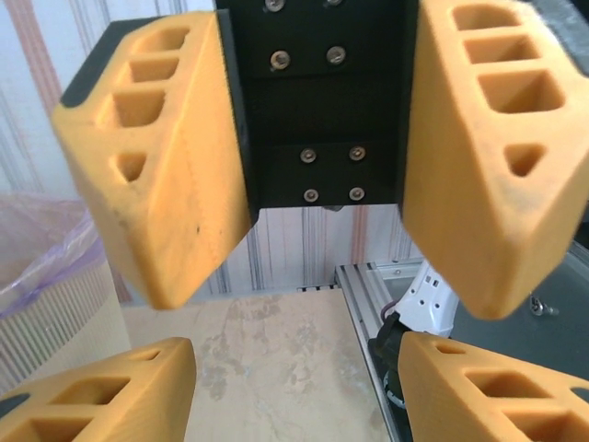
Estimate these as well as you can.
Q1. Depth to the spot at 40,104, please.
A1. 58cm

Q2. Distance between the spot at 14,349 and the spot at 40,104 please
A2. 42cm

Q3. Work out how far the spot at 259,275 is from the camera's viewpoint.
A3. 80cm

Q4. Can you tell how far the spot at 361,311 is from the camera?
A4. 68cm

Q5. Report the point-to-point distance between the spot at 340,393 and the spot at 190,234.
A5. 56cm

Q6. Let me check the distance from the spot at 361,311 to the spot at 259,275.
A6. 24cm

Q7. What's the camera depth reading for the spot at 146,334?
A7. 65cm

